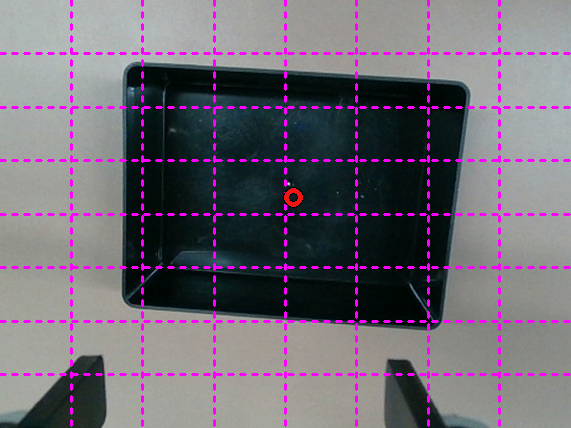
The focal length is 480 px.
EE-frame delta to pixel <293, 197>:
right 3 centimetres; up 1 centimetre; forward 40 centimetres
